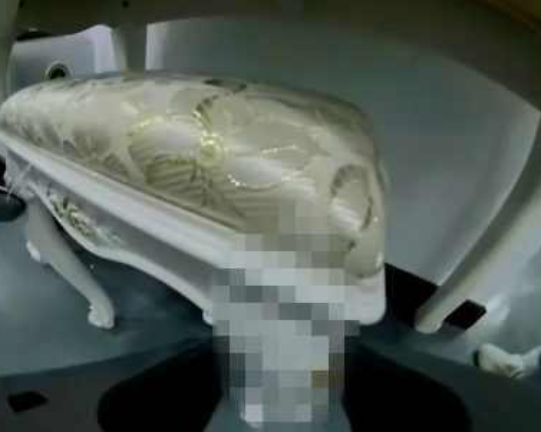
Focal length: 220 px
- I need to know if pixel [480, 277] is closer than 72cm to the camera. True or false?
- true
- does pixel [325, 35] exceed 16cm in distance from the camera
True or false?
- true
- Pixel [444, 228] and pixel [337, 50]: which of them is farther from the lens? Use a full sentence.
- Measured from the camera, the farther of pixel [444, 228] and pixel [337, 50] is pixel [444, 228].
